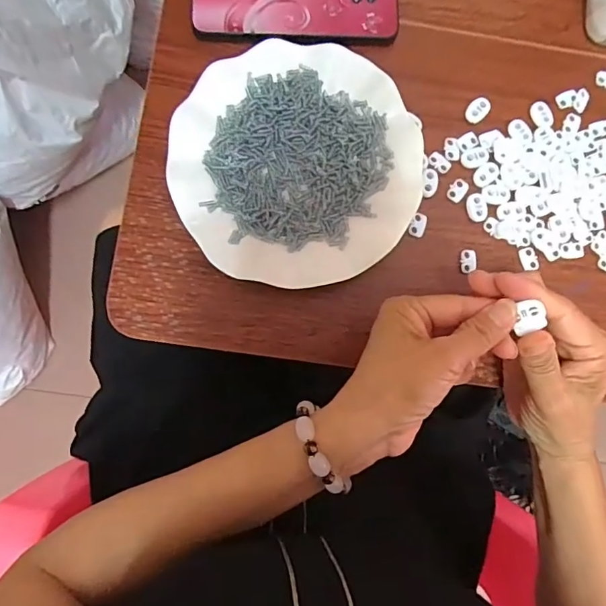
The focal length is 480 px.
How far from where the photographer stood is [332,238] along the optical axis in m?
0.363

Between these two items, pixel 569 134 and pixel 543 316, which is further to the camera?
pixel 569 134

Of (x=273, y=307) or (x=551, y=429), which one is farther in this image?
(x=273, y=307)

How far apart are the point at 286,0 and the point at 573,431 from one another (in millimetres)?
382

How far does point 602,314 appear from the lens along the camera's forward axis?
14.99 inches

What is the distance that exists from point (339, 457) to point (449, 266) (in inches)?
7.24

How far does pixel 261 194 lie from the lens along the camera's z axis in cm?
36.4

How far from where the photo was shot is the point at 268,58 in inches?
14.60

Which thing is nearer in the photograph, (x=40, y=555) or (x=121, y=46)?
(x=40, y=555)

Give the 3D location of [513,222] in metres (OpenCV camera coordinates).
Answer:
(0.167, -0.064, 0.381)

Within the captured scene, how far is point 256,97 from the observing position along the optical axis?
14.27 inches

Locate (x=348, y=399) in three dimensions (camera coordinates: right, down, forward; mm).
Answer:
(25, 54, 269)

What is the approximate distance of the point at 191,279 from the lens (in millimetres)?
366

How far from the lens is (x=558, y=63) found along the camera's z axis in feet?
1.314

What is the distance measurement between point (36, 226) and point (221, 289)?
2.069ft

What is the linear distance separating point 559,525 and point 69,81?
0.704 meters

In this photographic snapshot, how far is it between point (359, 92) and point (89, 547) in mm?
361

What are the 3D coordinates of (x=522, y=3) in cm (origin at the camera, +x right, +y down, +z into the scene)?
(18.7, -25.5, 40.8)

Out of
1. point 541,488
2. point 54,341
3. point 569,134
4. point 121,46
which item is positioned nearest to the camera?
point 541,488

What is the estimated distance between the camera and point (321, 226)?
36.4cm

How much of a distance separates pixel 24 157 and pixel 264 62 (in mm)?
445

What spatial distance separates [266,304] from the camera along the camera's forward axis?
35.6cm

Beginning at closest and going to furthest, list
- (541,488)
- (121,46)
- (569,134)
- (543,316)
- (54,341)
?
(543,316) → (541,488) → (569,134) → (121,46) → (54,341)
